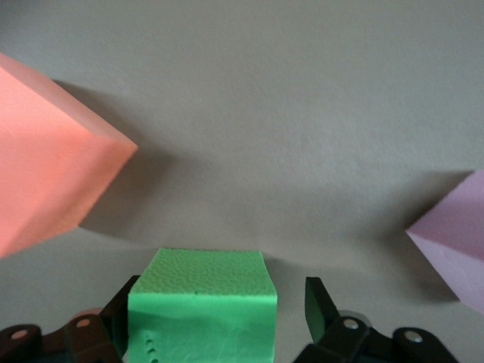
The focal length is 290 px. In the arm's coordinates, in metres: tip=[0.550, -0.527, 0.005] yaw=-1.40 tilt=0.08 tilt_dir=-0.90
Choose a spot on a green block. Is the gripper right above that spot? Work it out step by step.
Green block: pixel (203, 311)
Spot straight below the gripper: (225, 295)
Error right in the picture ≈ -0.010 m
Error up in the picture ≈ 0.015 m (as if seen from straight overhead; perspective puts the point's pixel below the landing spot)
Picture right, in the arm's axes = (cos(yaw), sin(yaw)) = (cos(-1.40), sin(-1.40)) = (0.170, -0.985)
Picture up, in the arm's axes = (-sin(yaw), cos(yaw)) = (0.985, 0.170)
Move = error right × picture right + error up × picture up = -0.010 × (0.170, -0.985) + 0.015 × (0.985, 0.170) = (0.013, 0.012) m
New position = tip + move = (0.550, -0.527) + (0.013, 0.012) = (0.563, -0.515) m
Length of the move = √(0.013² + 0.012²) = 0.018 m
Lined up (within 0.02 m)? 0.018 < 0.02, so yes
